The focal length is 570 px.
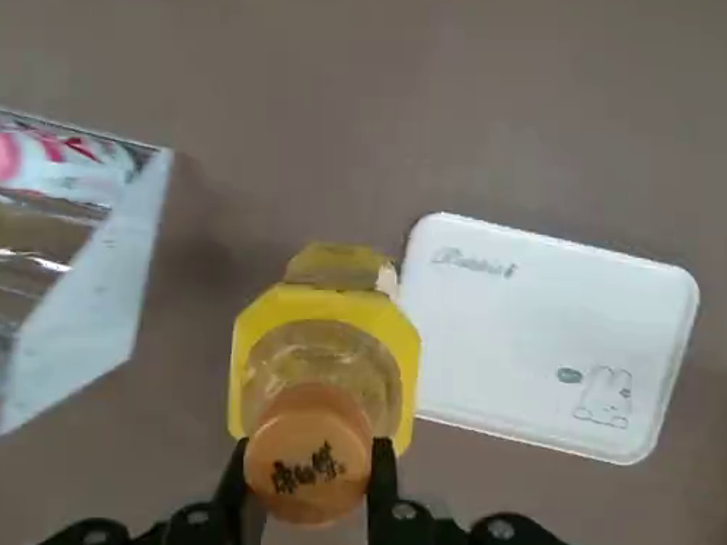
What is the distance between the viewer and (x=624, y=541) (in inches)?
24.84

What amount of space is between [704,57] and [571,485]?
47.0cm

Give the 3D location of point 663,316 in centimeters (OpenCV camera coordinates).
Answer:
(31.6, 4.7, 59.9)

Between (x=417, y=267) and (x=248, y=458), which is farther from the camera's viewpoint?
(x=417, y=267)

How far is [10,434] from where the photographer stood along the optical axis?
25.10 inches

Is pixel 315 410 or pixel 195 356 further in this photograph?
pixel 195 356

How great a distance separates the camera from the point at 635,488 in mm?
624

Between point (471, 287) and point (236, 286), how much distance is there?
252 millimetres

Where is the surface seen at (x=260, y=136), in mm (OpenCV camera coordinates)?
(-109, -144, 591)

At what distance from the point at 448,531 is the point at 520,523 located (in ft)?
0.05

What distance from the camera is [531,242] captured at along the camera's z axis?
0.59m

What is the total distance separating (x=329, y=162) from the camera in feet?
1.94

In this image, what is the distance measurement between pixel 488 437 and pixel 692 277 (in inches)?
10.76

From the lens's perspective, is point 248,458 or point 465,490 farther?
point 465,490

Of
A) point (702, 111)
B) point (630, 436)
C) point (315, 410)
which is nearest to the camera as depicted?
point (315, 410)

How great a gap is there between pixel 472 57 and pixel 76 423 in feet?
1.94

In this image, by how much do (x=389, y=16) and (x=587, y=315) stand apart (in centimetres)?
37.4

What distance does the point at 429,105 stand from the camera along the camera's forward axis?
1.912 feet

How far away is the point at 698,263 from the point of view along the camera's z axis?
593 millimetres

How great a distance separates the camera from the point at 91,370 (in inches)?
20.92

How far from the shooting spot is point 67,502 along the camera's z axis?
64.5 centimetres

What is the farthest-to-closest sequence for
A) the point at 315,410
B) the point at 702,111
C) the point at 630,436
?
the point at 630,436
the point at 702,111
the point at 315,410

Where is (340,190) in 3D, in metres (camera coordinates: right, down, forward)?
(-0.025, -0.087, 0.595)
